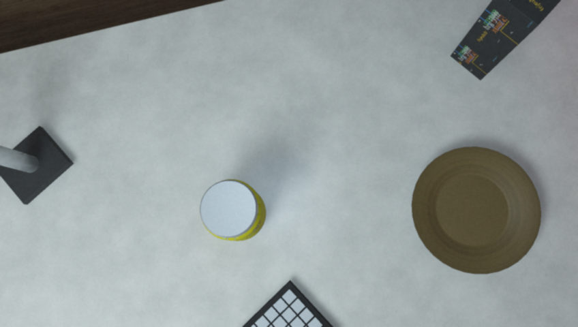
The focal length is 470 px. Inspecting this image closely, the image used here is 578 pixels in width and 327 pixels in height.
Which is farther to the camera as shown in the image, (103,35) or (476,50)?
(103,35)

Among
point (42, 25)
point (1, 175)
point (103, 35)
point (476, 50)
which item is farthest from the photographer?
point (42, 25)

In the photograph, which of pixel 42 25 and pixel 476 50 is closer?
pixel 476 50

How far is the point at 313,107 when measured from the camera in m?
0.799

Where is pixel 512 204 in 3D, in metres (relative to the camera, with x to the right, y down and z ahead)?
(0.355, 0.064, 0.752)

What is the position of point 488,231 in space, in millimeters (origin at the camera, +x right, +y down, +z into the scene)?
(315, 107, 750)

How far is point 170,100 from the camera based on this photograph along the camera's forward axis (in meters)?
0.811

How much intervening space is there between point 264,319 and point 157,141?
339 millimetres

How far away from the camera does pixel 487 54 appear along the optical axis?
724mm

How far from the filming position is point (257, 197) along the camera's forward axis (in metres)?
0.684

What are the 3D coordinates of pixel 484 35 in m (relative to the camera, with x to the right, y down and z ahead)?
(0.285, -0.187, 0.690)

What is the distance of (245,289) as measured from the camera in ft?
2.470

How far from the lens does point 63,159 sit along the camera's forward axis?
0.785m

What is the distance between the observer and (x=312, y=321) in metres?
0.724

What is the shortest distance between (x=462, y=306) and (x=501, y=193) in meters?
0.188

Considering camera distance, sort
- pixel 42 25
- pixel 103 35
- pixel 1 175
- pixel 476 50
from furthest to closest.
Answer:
1. pixel 42 25
2. pixel 103 35
3. pixel 1 175
4. pixel 476 50

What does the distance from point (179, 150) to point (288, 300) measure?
0.302m

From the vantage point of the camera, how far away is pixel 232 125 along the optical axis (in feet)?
2.622

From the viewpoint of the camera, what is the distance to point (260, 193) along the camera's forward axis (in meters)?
0.778

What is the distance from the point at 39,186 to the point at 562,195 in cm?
84.9

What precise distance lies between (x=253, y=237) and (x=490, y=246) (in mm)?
375

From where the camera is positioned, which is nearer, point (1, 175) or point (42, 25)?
point (1, 175)

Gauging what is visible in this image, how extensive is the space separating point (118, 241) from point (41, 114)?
26.2 centimetres
